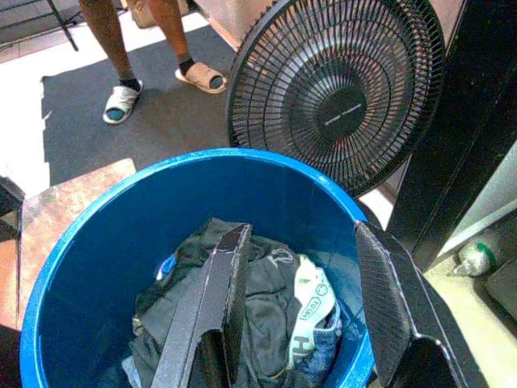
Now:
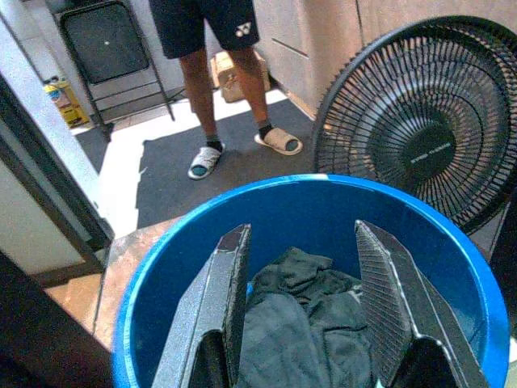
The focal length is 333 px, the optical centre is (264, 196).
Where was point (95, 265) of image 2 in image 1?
[7, 231]
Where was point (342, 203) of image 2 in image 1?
[258, 177]
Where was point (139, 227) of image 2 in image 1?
[53, 184]
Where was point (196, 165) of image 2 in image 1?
[111, 108]
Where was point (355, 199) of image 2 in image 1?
[270, 173]
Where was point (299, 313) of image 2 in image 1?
hidden
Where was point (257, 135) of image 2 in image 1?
[177, 70]
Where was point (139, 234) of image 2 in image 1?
[54, 192]
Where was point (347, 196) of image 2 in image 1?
[262, 171]
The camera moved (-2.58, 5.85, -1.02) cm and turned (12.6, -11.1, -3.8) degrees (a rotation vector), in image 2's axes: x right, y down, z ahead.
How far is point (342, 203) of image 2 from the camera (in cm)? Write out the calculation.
Match in image 1: (258, 177)
Lens distortion: small
Corrected for the turn = (258, 177) rotated by (-12.6, 11.1, 3.8) degrees = (322, 253)
Shift in y = 253 − 203 = 50 px
Pixels from centre = 253 − 196 = 57 px
Depth = (focal length × move down − pixels from centre × move ahead) / shift = (333 × 5.85 − 57 × (-1.02)) / 50 = (1948.05 − (-58.14)) / 50 = 2006.19 / 50 = 40.1 cm
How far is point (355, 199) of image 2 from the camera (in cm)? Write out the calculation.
Match in image 1: (270, 173)
Lens distortion: small
Corrected for the turn = (270, 173) rotated by (-12.6, 11.1, 3.8) degrees = (335, 250)
Shift in y = 250 − 199 = 51 px
Pixels from centre = 250 − 196 = 54 px
Depth = (focal length × move down − pixels from centre × move ahead) / shift = (333 × 5.85 − 54 × (-1.02)) / 51 = (1948.05 − (-55.08)) / 51 = 2003.13 / 51 = 39.3 cm
